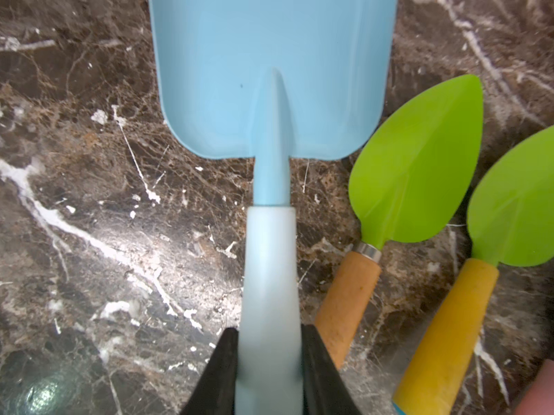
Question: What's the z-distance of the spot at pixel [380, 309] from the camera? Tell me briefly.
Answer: It's 6.5 in away.

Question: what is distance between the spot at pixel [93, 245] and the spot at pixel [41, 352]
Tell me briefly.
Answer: Approximately 3.0 in.

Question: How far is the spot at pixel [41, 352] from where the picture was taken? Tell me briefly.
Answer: It's about 5.9 in away.

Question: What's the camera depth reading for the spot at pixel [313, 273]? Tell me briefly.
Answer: It's about 6.3 in away.

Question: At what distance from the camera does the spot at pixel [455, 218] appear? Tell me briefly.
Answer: Maybe 6.5 in.

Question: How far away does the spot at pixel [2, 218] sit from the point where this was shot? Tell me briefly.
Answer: It's roughly 5.6 in from the lens.

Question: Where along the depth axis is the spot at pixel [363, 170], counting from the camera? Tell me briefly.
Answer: It's about 5.9 in away.

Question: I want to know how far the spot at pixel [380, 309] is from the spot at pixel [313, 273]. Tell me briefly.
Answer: Best guess: 2.1 in.

